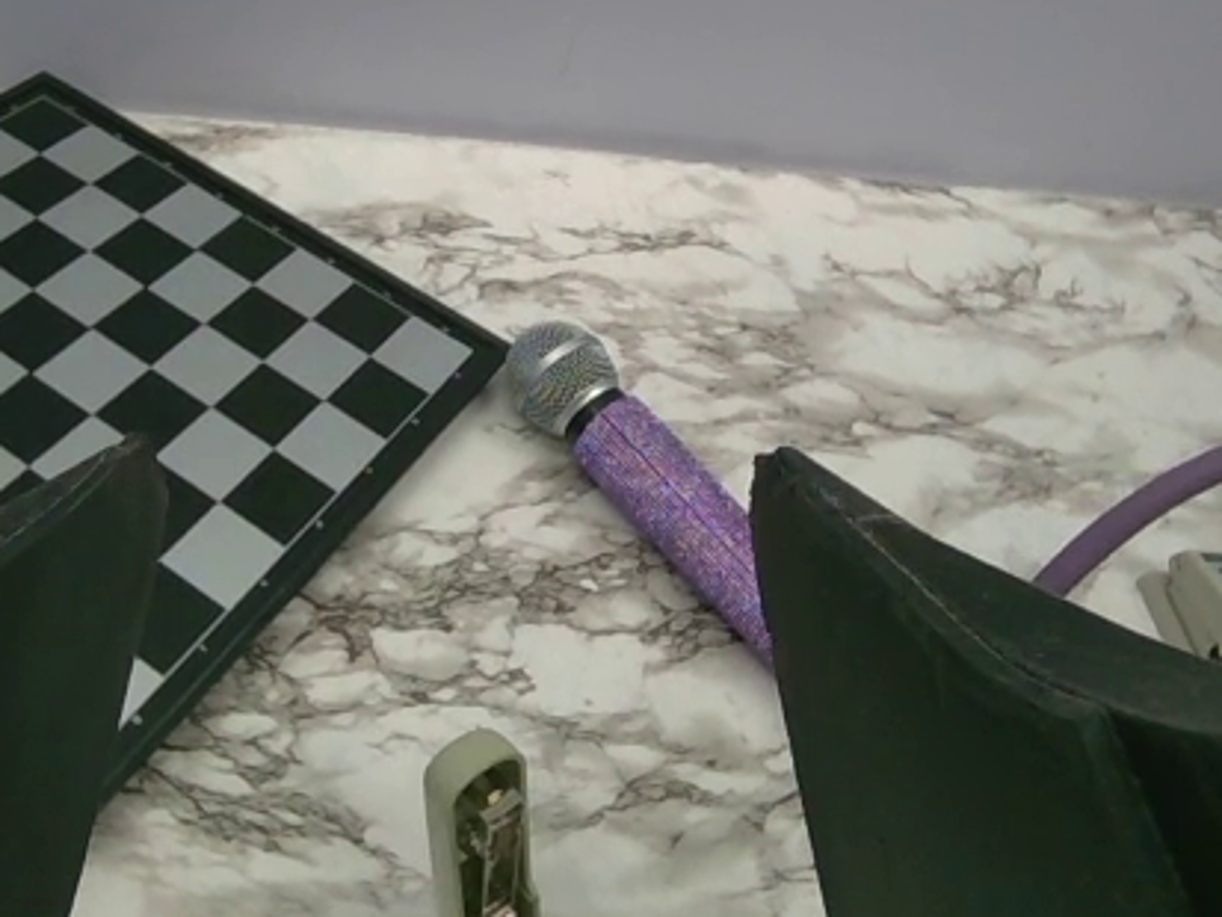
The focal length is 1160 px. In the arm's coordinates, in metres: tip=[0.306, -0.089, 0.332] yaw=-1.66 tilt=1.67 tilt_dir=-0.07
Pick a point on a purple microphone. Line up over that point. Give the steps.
Purple microphone: pixel (563, 377)
Where the gripper would land: below the picture
Gap right in the picture: about 0.085 m
Gap up in the picture: about 0.274 m
Picture right, in the arm's axes = (cos(yaw), sin(yaw)) = (cos(-1.66), sin(-1.66)) = (-0.089, -0.996)
Picture up, in the arm's axes = (-sin(yaw), cos(yaw)) = (0.996, -0.089)
Move = gap right * picture right + gap up * picture up = 0.085 * (-0.089, -0.996) + 0.274 * (0.996, -0.089) = (0.265, -0.109) m
Target = tip + move = (0.306, -0.089) + (0.265, -0.109) = (0.571, -0.198) m
Distance to move = sqrt(0.265^2 + (-0.109)^2) = 0.287 m
Lined up before moving (within 0.02 m)? 0.287 >= 0.02, so no
